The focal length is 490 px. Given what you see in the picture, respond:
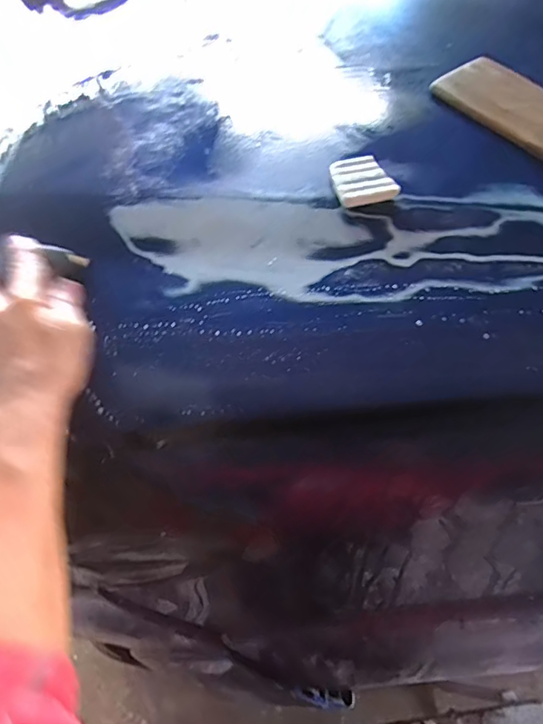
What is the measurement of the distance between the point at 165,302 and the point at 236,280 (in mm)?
66

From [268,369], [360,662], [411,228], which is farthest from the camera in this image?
[360,662]

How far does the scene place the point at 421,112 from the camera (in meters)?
0.516

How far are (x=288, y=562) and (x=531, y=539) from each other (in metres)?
0.214

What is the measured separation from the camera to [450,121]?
50.6cm

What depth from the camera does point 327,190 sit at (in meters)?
0.468

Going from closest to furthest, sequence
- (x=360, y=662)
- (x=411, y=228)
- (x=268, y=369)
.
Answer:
(x=268, y=369), (x=411, y=228), (x=360, y=662)

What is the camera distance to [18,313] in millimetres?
379

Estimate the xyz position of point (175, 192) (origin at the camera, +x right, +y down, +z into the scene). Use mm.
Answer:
(-95, -167, 481)

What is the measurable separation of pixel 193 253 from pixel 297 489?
9.21 inches

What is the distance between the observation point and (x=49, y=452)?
34.4 centimetres

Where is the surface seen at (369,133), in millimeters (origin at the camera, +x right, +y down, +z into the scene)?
(102, -240, 512)

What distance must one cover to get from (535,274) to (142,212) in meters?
0.364

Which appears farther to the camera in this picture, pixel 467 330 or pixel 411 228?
pixel 411 228

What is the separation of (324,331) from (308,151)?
214 millimetres

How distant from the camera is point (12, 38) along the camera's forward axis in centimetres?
142.8

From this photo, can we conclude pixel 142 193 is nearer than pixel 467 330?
No

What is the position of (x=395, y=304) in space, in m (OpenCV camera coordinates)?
(0.104, -0.049, 0.412)

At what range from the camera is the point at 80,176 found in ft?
1.671

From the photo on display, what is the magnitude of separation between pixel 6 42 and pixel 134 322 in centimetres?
149.6

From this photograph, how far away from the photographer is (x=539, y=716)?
88.0cm

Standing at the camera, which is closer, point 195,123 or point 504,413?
point 504,413

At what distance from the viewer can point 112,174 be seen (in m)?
0.504
